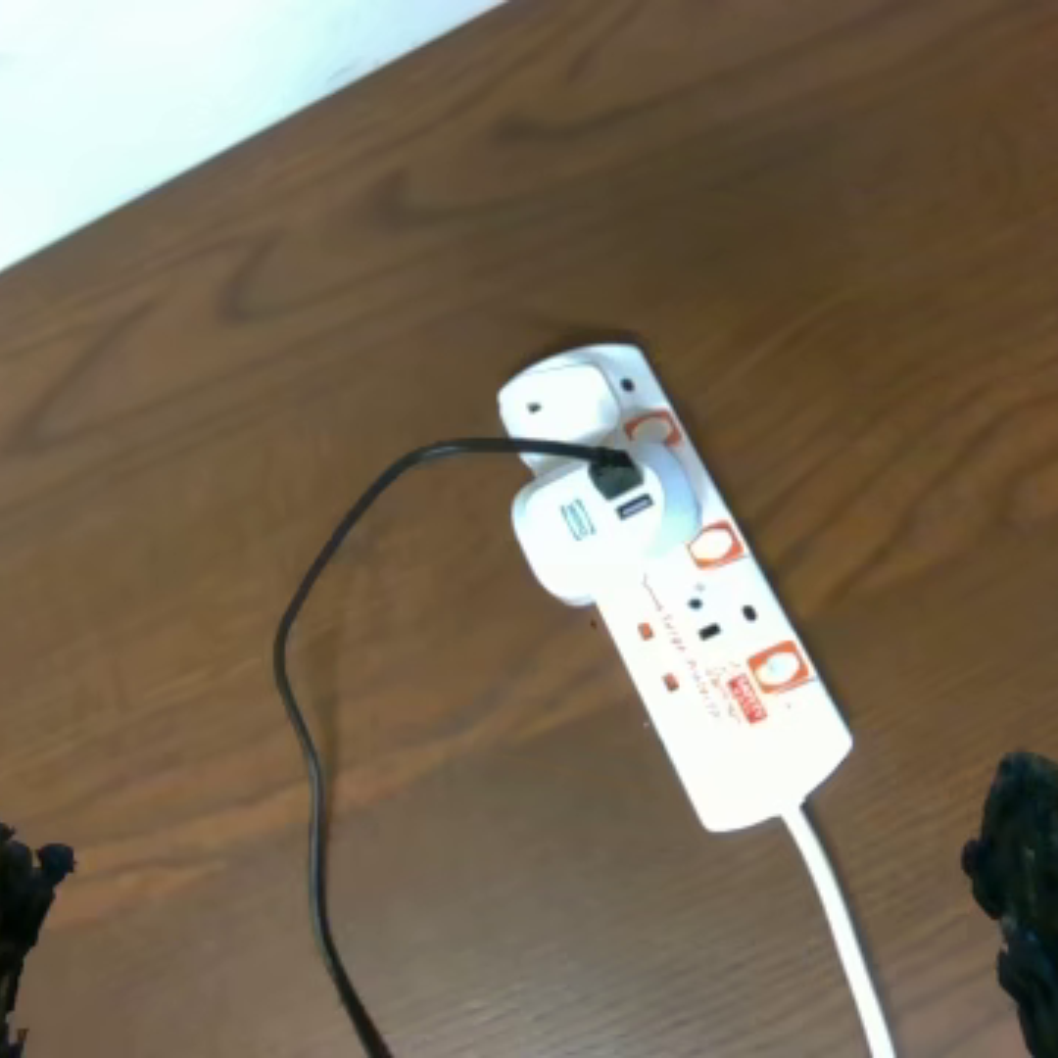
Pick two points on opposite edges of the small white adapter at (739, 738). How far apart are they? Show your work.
Physical size ≈ 27.5 cm
Endpoints: (535, 365), (868, 973)
Size in pixels = √((868 − 535)² + (973 − 365)²) = 693 px
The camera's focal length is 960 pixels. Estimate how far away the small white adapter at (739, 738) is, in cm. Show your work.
Distance from the camera = focal length × physical size ÷ size in pixels = 960 × 27.5 ÷ 693 = 38.1 cm
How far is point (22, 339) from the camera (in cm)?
52.9
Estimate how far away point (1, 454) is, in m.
0.513
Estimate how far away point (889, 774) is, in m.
0.375
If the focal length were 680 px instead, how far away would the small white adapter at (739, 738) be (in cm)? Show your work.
Distance from the camera = focal length × physical size ÷ size in pixels = 680 × 27.5 ÷ 693 = 27.0 cm
